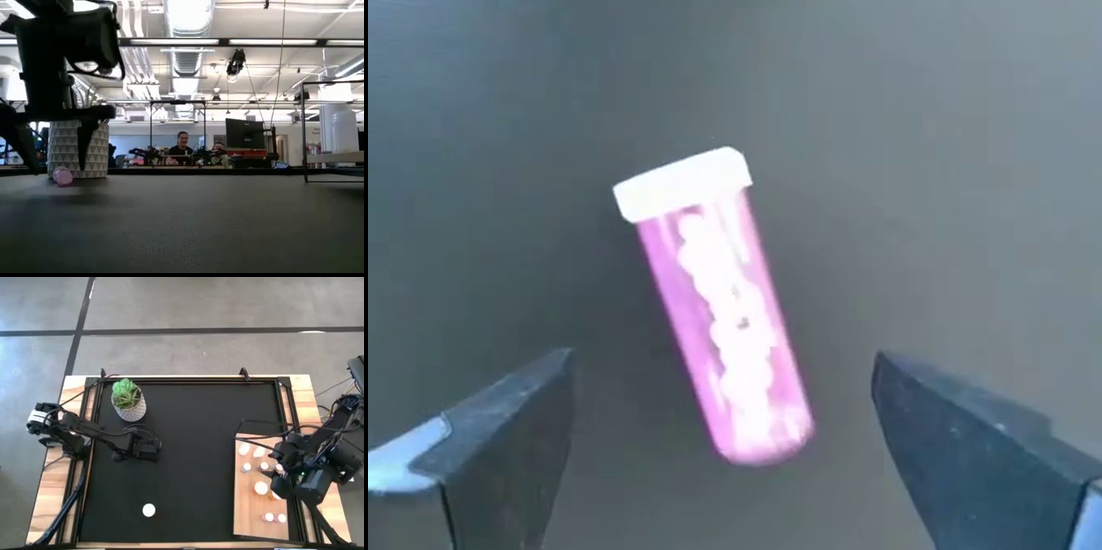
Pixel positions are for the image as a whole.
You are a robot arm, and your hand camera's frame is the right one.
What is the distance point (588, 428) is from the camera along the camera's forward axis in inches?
4.92

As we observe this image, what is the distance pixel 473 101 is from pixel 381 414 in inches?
2.97

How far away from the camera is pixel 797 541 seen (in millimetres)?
139

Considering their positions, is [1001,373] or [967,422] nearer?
[967,422]

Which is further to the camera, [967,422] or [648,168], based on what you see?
[648,168]

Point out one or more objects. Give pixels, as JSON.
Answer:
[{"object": "pink bottle", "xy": [722, 313]}]

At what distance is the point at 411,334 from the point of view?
114mm

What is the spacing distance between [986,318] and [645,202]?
97 millimetres

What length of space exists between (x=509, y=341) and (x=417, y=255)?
1.12 inches

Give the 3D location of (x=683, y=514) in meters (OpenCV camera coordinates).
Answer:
(-0.013, 0.061, 0.132)

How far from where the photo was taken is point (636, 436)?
12.7 cm

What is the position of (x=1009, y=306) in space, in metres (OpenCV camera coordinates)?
(0.072, 0.008, 0.147)

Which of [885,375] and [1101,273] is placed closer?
[885,375]

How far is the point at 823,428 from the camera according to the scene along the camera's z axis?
13.8cm

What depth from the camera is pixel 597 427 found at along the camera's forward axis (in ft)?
0.411

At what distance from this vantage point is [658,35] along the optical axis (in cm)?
12.1

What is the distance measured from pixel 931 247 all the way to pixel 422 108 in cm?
12.7

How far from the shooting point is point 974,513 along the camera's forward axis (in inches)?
3.11
